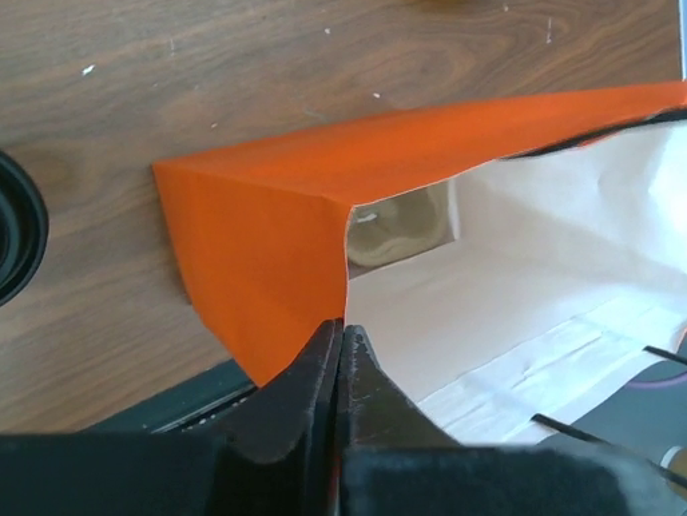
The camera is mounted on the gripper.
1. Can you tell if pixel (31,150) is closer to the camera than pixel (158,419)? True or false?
True
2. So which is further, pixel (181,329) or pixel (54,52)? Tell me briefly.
Pixel (181,329) is the more distant one.
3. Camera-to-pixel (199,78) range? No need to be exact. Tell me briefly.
Roughly 37 centimeters from the viewpoint.
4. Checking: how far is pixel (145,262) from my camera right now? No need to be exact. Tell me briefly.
The depth is 38 centimeters.
